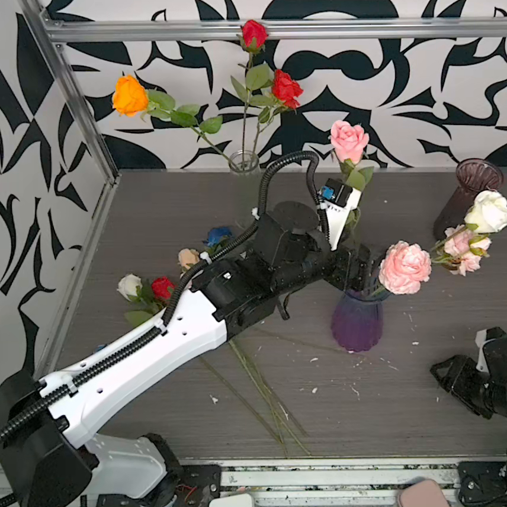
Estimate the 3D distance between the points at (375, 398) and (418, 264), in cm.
34.8
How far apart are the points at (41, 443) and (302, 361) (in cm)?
57.0
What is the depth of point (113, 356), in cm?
44.6
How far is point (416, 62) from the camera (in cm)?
104.5
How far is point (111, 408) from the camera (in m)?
0.448
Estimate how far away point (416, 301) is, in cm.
99.6
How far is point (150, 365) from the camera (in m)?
0.457
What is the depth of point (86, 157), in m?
1.189
